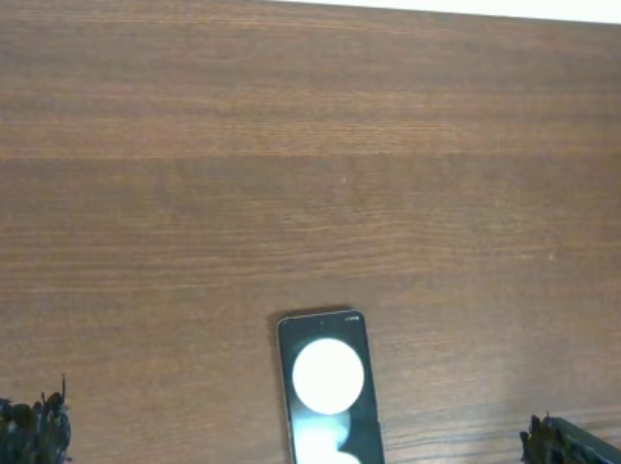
Range to the phone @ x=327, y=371? -> 0.385 metres
In the photo, does the phone appear to the left of the hand? Reply YES or NO. -> NO
